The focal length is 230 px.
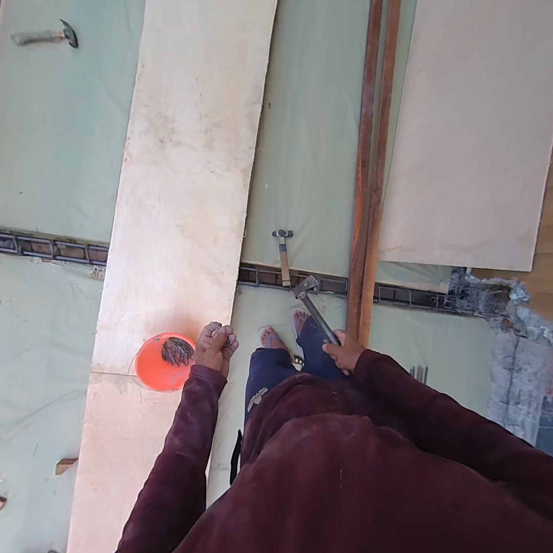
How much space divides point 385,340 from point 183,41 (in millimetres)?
1816

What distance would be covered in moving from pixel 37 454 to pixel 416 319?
2.170m

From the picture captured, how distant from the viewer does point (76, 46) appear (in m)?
1.157

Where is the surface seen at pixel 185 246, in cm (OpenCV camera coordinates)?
(-42.9, -14.0, 109.4)

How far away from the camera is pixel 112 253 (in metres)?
1.077

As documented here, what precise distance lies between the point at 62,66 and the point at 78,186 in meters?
0.597

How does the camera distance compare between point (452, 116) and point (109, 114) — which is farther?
point (109, 114)

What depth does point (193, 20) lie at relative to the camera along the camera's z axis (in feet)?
3.490

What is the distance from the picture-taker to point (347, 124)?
1255 mm

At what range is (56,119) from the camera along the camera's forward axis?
1.165 m

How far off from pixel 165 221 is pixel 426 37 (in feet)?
5.105

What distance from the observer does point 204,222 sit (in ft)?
3.661

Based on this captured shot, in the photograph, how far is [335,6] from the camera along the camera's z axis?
109.1cm

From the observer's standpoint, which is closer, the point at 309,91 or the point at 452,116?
the point at 452,116

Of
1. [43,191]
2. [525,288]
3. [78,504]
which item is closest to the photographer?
[525,288]

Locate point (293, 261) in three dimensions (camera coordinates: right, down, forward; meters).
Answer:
(0.090, -0.081, 1.243)

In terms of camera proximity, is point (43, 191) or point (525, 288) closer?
point (525, 288)

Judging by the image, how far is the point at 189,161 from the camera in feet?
3.566

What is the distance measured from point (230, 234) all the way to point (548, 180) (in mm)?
1274

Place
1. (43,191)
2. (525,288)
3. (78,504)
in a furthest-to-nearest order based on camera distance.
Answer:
(43,191), (78,504), (525,288)

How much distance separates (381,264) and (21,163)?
1.912 m

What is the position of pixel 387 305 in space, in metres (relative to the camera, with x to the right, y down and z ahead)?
(0.646, 0.170, 1.352)

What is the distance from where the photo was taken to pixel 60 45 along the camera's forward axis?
1.144m
